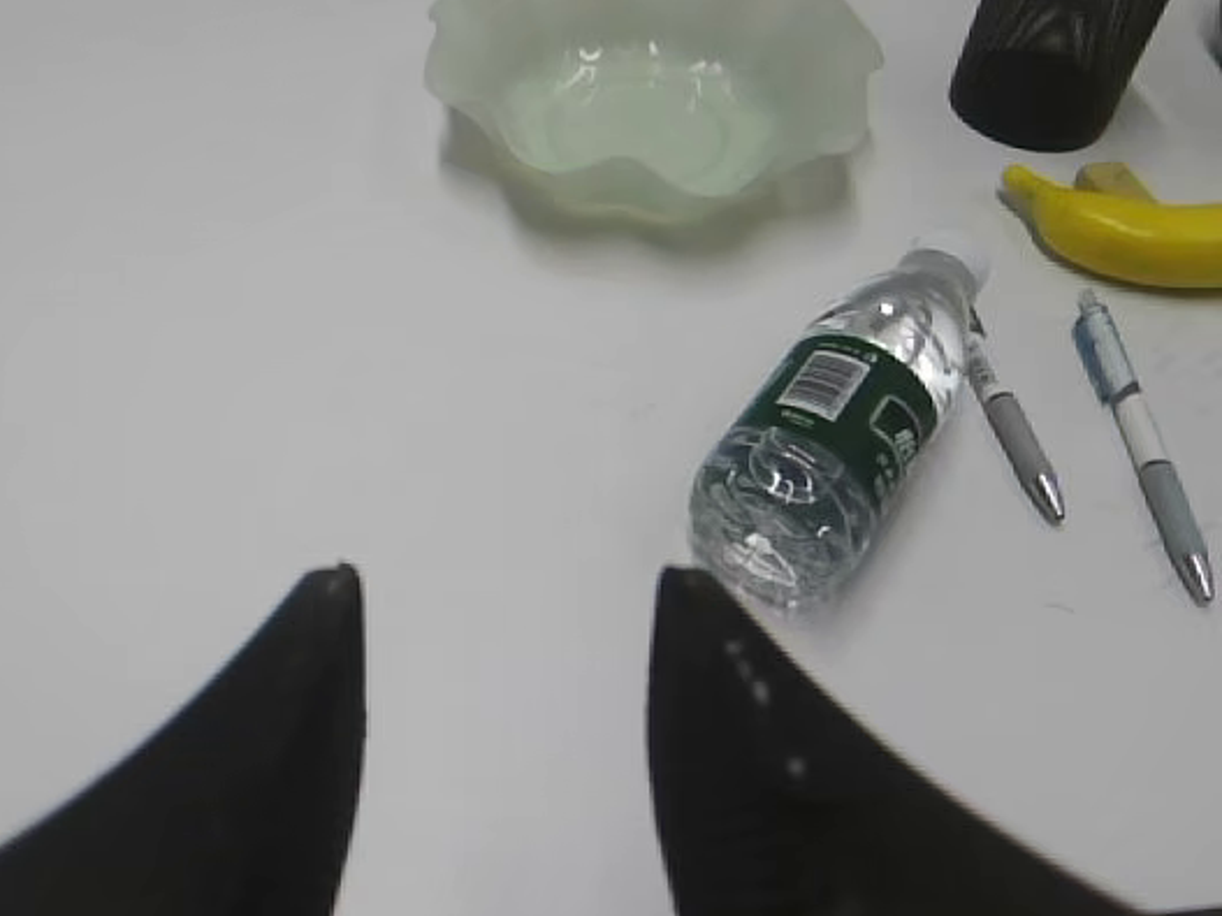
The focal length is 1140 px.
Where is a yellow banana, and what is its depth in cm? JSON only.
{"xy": [1132, 240], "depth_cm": 48.7}
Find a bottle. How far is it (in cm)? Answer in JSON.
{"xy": [796, 488], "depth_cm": 36.6}
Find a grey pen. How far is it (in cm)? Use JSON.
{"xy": [1100, 349], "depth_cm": 46.7}
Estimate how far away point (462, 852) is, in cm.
34.1
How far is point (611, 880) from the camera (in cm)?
33.6
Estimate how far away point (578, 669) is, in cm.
38.0
